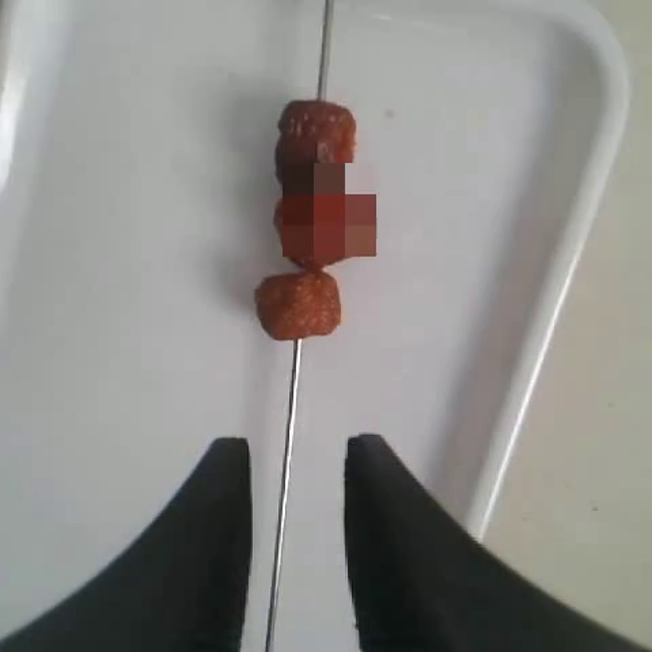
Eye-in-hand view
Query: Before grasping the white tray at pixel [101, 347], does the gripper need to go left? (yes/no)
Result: yes
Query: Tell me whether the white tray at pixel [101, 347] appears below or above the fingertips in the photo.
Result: above
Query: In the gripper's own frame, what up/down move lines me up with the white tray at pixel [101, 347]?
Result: 0.9 in down
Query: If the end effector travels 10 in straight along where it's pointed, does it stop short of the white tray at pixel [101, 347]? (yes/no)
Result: no
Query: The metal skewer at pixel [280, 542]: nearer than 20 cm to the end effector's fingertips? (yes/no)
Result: yes
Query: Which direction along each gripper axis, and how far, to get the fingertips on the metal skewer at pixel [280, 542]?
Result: 0.2 in left, 3.1 in down, 3.1 in forward
